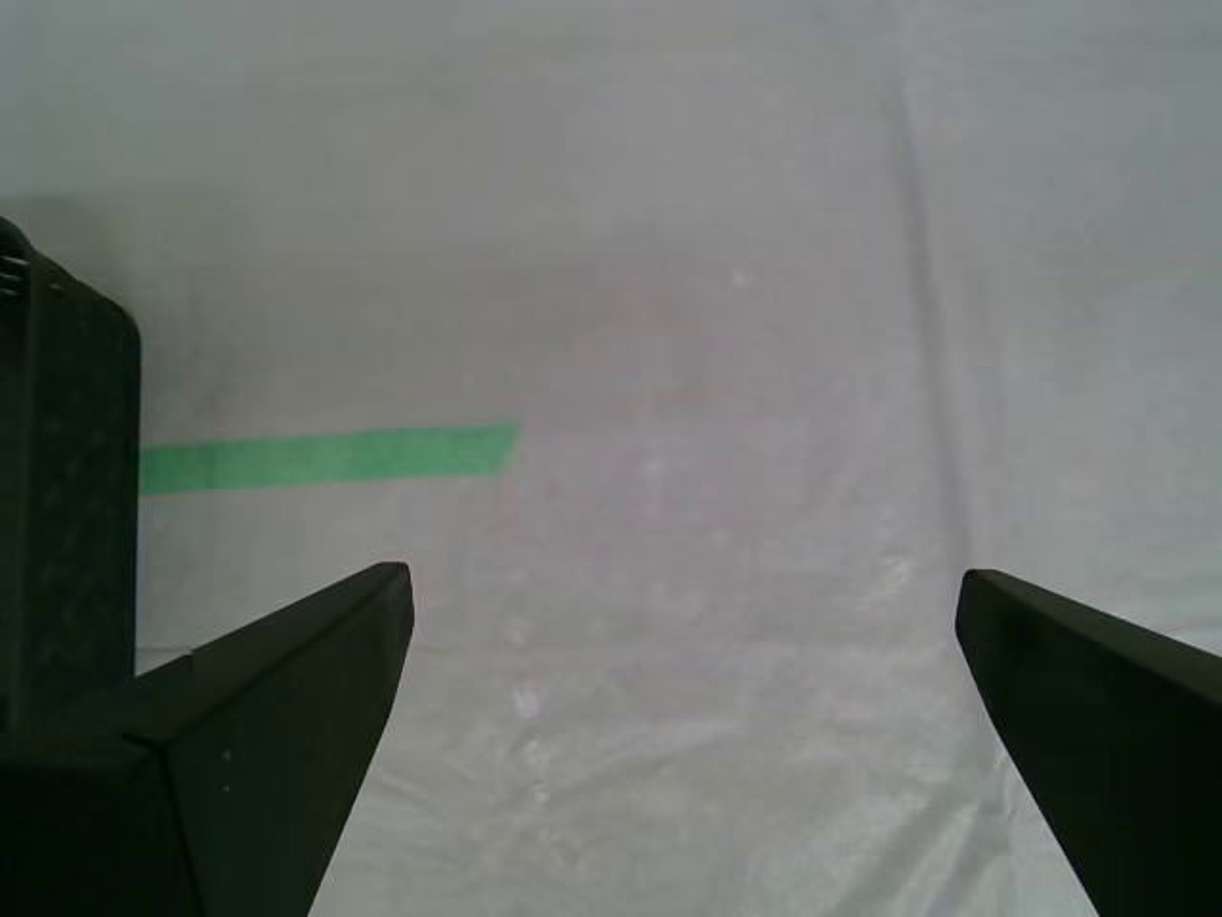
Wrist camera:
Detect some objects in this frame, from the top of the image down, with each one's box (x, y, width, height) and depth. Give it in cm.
black plastic crate: [0, 220, 141, 510], 24.9 cm
green tape strip: [139, 424, 378, 71], 28.1 cm

